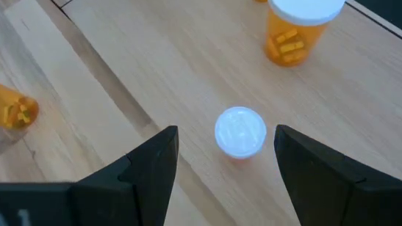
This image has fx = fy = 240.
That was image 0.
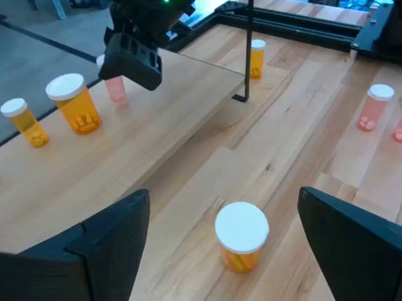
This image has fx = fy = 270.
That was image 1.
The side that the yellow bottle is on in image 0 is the left.
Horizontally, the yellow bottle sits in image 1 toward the left.
